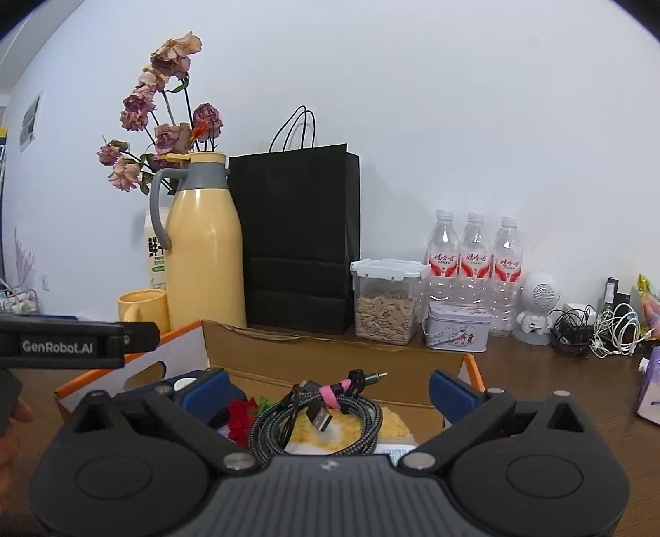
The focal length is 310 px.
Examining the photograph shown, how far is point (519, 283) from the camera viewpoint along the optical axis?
0.489 metres

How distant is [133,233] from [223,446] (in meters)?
0.966

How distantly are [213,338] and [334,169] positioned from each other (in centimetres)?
32.4

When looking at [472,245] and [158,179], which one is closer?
[158,179]

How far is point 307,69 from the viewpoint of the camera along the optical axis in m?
0.544

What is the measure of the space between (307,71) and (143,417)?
2.347 ft

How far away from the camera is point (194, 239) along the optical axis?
0.432 meters

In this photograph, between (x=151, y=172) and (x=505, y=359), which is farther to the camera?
(x=151, y=172)

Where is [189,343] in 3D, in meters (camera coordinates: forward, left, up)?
(0.353, 0.176, -0.056)

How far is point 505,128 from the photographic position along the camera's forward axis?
0.467 m

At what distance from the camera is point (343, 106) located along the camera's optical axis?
549 millimetres

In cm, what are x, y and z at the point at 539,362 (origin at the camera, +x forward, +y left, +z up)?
(41.1, -34.1, -10.5)

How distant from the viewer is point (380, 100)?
1.725ft

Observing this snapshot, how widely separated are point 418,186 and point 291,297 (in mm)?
323

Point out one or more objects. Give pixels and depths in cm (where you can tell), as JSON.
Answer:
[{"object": "red flower", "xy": [239, 417], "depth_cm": 20.4}, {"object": "coiled braided cable", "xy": [313, 417]}]

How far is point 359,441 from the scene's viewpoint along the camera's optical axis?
0.165 meters

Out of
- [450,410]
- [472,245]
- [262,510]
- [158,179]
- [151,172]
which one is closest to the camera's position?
[262,510]

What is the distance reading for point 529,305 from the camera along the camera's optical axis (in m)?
0.493
